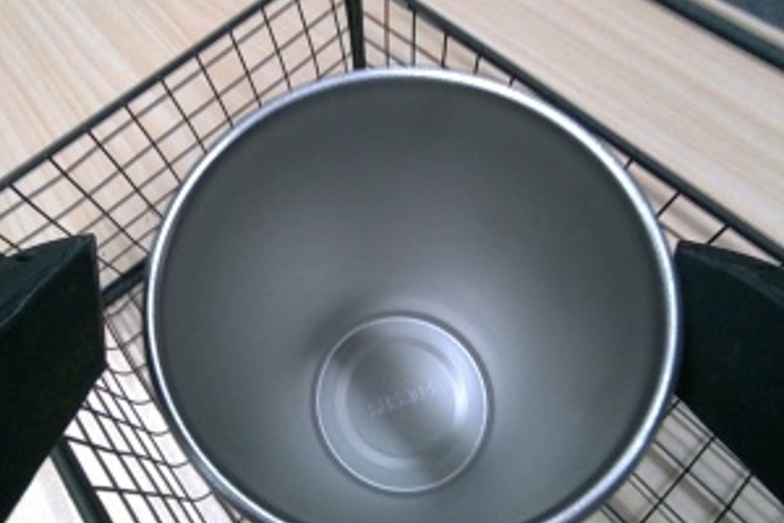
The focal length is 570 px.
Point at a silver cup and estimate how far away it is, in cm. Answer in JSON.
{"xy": [411, 309], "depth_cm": 11.9}
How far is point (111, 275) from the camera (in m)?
0.228
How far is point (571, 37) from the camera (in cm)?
25.5
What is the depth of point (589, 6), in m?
0.262
